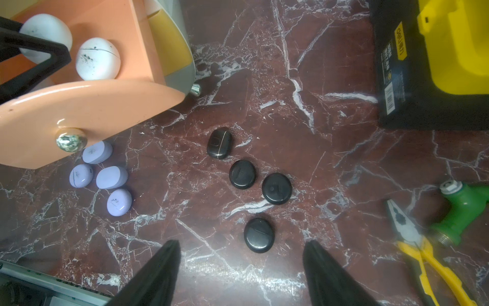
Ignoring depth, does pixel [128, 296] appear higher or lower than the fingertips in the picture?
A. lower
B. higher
A.
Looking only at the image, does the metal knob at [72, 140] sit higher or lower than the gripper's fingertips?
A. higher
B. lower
A.
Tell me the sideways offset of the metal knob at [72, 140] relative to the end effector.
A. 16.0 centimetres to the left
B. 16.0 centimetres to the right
A.
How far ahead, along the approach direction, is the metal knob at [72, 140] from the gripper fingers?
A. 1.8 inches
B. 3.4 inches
B.
